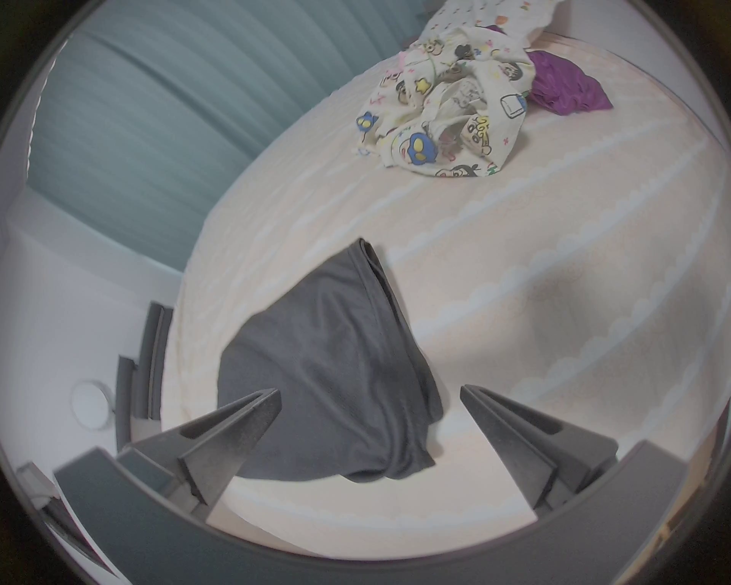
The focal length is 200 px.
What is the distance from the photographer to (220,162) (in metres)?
1.091

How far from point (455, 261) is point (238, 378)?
11.60 inches

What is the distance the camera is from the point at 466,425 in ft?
0.374

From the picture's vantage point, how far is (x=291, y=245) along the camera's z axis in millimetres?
299

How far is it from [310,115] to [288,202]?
2.289 feet

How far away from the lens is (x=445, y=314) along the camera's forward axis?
0.151 meters

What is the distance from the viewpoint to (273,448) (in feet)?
0.560

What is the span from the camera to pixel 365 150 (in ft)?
0.929

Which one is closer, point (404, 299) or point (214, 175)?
point (404, 299)

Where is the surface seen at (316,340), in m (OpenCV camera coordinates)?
(-0.047, 0.046, 0.186)

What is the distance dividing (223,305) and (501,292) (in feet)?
1.595

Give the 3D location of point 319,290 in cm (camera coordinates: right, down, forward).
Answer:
(-4.8, -0.3, 20.3)

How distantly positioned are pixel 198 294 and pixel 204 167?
1278 mm

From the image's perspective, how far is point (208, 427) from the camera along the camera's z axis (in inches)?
1.86

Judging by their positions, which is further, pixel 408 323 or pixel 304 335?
pixel 304 335

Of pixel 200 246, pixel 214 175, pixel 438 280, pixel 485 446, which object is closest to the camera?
pixel 485 446

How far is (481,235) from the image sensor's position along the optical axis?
0.155 metres

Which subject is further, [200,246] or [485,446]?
[200,246]

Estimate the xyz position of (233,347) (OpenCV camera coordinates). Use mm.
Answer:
(-188, 78, 246)

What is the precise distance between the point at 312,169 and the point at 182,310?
2.591 ft

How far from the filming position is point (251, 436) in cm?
6.3

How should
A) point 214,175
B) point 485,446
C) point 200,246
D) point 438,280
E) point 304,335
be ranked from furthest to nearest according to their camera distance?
point 214,175 → point 200,246 → point 304,335 → point 438,280 → point 485,446

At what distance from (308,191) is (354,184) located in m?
0.115
